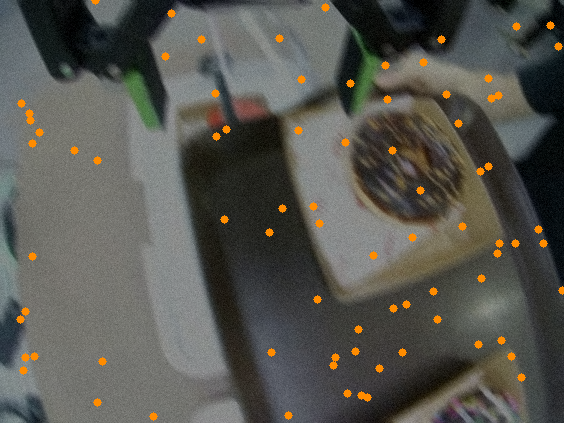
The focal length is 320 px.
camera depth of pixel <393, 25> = 8.5 centimetres.
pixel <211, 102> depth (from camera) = 47.8 centimetres.
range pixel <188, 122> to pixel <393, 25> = 44.5 centimetres.
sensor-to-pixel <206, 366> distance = 34.7 centimetres.
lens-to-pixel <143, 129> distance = 45.9 centimetres.
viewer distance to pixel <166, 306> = 37.0 centimetres.
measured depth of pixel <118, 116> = 48.9 centimetres.
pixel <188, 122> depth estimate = 48.3 centimetres.
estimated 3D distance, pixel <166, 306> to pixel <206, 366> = 8.9 centimetres.
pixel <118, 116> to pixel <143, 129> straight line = 8.0 centimetres.
